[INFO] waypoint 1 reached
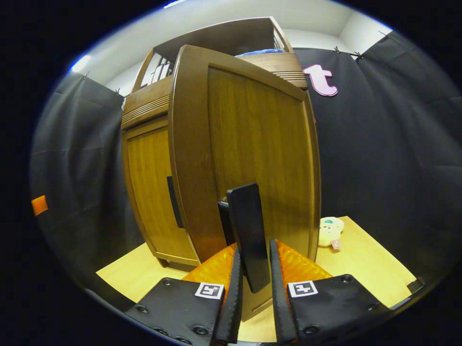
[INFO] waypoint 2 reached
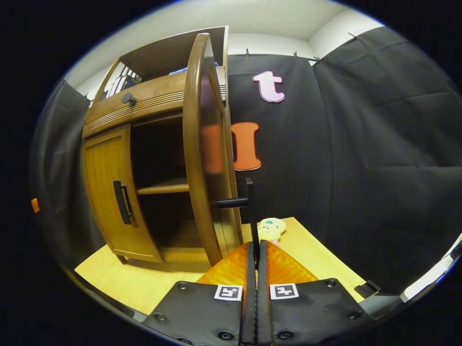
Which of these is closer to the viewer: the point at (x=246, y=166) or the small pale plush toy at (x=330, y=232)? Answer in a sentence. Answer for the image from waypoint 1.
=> I'd say the point at (x=246, y=166).
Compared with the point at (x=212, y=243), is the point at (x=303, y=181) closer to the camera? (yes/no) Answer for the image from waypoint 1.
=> No.
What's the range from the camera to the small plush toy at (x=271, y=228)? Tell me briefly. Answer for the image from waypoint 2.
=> Roughly 27.6in from the viewpoint.
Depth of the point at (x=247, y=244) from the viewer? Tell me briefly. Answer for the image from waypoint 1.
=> About 4.6in from the camera.
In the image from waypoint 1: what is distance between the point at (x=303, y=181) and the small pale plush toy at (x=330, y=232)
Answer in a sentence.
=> I'd say 20.2in.
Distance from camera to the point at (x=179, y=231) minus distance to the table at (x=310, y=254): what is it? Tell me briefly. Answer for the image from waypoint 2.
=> Close to 7.5in.
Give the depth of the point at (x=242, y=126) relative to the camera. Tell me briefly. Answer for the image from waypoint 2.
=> Estimated at 36.2in.
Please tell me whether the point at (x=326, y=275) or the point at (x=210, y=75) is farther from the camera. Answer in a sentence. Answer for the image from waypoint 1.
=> My answer is the point at (x=210, y=75).
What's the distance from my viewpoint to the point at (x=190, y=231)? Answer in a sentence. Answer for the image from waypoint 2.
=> It's 26.0in away.
